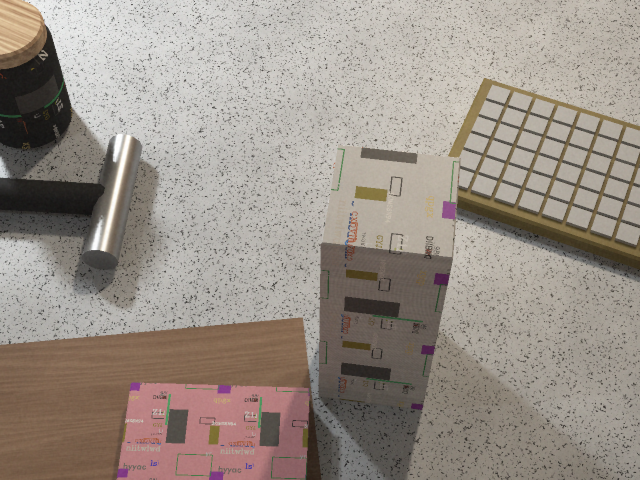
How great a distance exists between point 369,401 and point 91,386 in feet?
0.637

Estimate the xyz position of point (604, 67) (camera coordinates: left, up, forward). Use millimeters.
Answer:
(-246, 149, 910)

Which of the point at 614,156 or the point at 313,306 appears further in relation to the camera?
the point at 614,156

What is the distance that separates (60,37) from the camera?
92.6cm

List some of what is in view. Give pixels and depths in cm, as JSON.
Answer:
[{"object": "box", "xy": [384, 273], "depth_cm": 59.0}]

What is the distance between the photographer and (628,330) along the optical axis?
763 millimetres

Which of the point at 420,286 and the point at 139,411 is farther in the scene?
the point at 139,411

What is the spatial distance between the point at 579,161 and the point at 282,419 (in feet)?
1.050

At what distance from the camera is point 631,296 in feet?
2.557

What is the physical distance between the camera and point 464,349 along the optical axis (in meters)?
0.753

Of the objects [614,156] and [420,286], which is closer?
[420,286]

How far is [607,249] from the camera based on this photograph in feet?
2.585

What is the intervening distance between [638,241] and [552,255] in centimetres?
6.4

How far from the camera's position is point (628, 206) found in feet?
2.641

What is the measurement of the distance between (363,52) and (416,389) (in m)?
0.343

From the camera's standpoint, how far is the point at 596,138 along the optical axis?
2.779ft

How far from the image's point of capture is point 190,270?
2.589ft

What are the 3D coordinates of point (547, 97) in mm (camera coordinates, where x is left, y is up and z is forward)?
(-189, 118, 873)
